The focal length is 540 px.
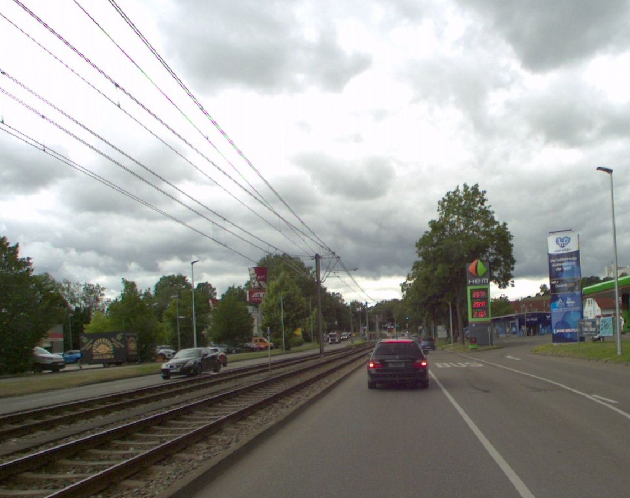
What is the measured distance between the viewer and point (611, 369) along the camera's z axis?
17.6 meters

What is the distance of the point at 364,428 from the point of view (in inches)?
346

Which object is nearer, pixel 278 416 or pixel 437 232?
pixel 278 416

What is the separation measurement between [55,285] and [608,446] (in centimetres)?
3391

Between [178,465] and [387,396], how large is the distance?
8.08 metres

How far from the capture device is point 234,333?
252 feet

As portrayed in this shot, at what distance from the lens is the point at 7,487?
20.3 feet

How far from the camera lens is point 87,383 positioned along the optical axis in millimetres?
28280

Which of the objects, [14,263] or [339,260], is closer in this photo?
[14,263]

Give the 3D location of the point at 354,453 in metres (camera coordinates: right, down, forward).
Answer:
(0.53, 2.64, 6.76)

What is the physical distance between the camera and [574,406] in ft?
33.2

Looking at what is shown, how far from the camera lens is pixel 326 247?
32339 mm

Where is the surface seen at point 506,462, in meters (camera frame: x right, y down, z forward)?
(2.31, 2.51, 5.93)

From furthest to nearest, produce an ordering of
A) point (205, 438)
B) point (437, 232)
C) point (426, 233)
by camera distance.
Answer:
1. point (426, 233)
2. point (437, 232)
3. point (205, 438)

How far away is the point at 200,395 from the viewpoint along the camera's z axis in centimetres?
1504

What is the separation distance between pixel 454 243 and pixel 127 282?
28.6 metres

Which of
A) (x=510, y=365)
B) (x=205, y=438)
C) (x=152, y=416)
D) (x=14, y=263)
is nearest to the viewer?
(x=205, y=438)

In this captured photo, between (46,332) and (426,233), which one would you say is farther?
(426,233)

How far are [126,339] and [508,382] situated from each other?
114 feet

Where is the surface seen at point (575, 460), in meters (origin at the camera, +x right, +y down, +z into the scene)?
(3.10, 2.44, 5.71)

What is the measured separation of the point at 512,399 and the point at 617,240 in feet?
44.8

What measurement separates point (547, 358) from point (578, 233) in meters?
11.0

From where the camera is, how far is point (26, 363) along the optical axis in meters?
33.8
